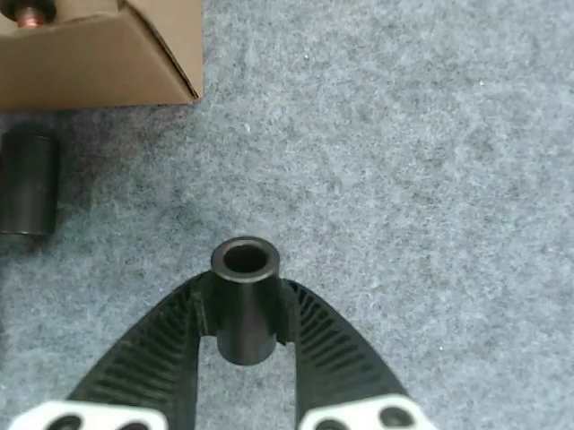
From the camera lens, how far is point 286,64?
6.14 inches

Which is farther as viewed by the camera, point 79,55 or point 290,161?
point 290,161

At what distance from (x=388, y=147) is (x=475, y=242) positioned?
0.048 meters

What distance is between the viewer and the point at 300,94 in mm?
155

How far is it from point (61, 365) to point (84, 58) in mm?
112

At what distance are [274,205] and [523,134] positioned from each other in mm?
98

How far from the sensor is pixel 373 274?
0.152m

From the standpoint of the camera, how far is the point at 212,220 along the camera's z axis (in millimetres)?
154

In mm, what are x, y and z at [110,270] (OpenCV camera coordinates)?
(-69, 21, 154)

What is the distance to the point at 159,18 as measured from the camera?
0.097 metres

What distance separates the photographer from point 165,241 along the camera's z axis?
6.05 inches

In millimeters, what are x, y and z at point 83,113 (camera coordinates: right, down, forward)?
(-81, -39, 156)

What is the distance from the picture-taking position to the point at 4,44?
0.324 ft

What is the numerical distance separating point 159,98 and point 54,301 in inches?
3.38

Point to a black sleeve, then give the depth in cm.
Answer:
(244,264), 11.8 cm

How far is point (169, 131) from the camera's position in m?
0.156
